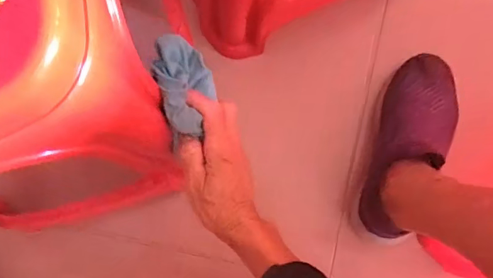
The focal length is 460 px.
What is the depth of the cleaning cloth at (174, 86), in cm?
41.9
